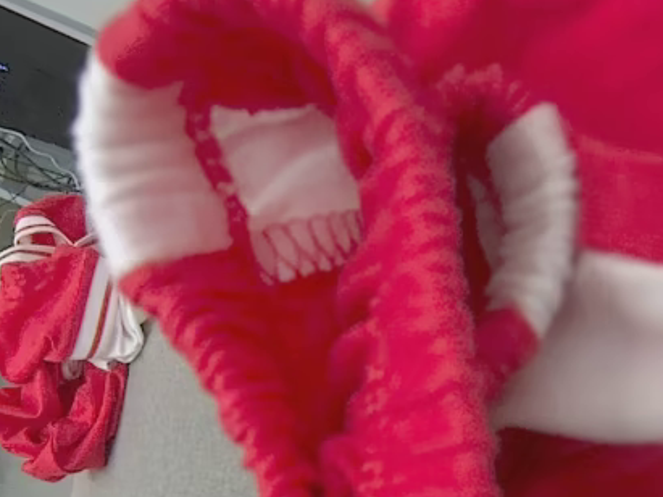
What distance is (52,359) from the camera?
44.4 centimetres

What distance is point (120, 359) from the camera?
0.46 metres

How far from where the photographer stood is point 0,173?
2.06 m

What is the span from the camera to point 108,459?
464 mm

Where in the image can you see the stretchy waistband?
[384, 415]

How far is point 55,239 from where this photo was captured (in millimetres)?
541

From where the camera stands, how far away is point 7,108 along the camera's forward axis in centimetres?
193.0
